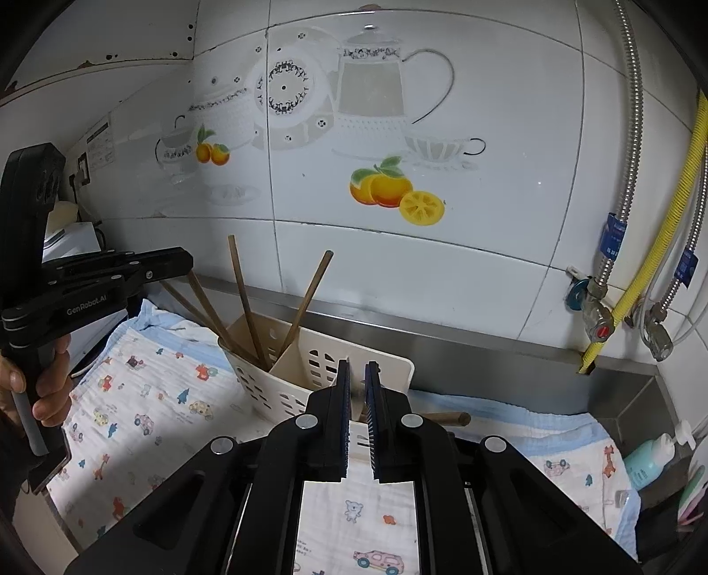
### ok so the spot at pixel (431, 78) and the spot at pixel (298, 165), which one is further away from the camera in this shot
the spot at pixel (298, 165)

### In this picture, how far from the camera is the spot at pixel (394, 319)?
34.2 cm

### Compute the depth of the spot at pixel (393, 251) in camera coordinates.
29.9 cm

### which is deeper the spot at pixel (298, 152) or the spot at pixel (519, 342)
the spot at pixel (519, 342)

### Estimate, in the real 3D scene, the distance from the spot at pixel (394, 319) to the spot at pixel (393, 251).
9.0 cm

